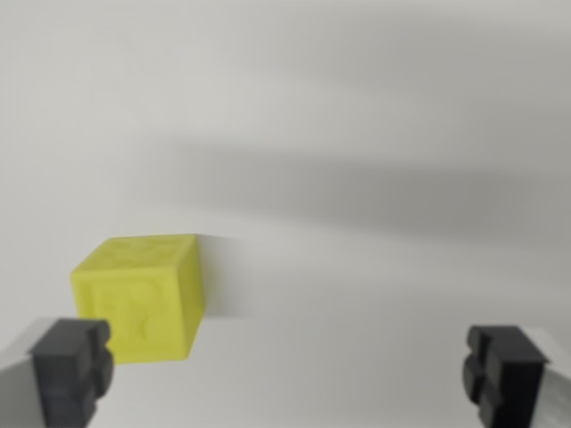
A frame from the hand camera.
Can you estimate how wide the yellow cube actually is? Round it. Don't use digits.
Seven centimetres

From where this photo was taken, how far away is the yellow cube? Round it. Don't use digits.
Twenty-two centimetres

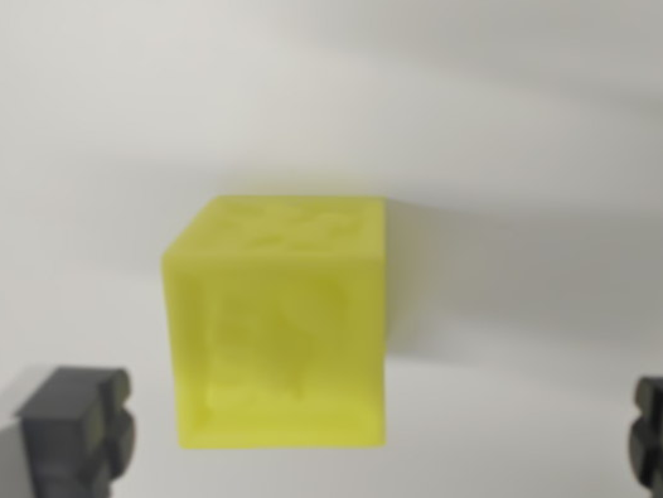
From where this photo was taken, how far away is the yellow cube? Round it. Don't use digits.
Fifteen centimetres

